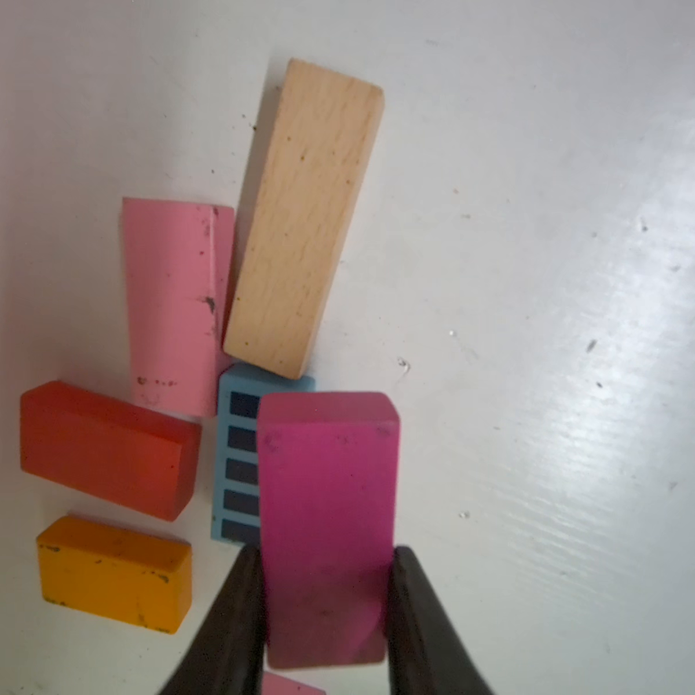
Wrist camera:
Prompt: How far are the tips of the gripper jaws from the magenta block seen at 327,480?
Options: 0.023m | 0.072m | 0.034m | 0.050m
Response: 0.034m

